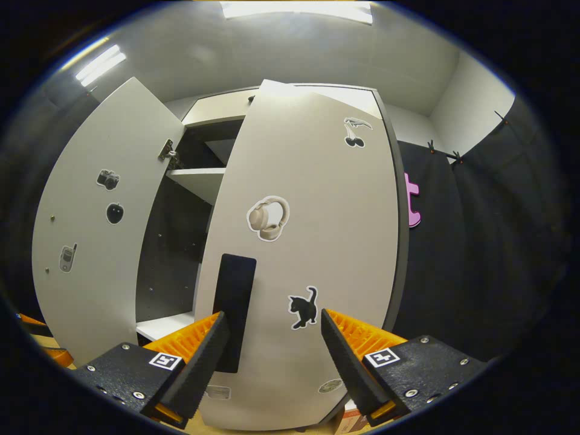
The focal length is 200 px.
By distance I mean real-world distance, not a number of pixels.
**Question:** how far away is point column 321, row 185 from point column 170, row 279
**Answer:** Approximately 48.9 cm.

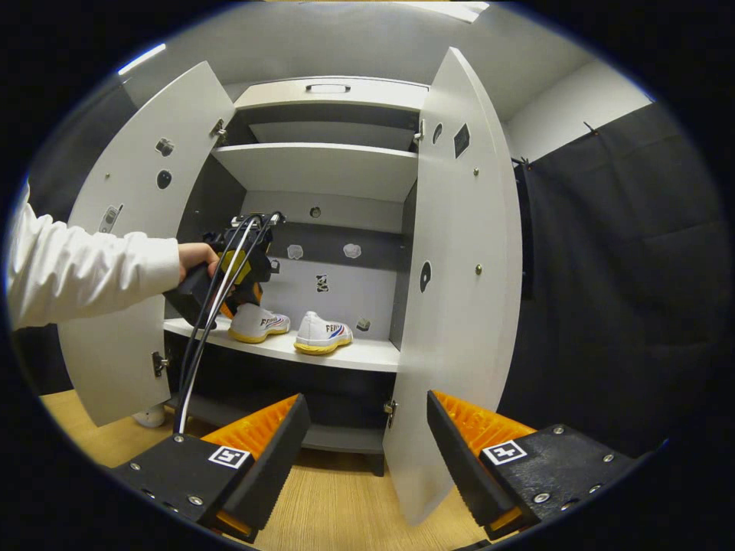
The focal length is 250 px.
**Question:** how far away is the shoe cabinet at column 325, row 164 from point column 465, row 226
**Answer:** Approximately 42.6 cm.

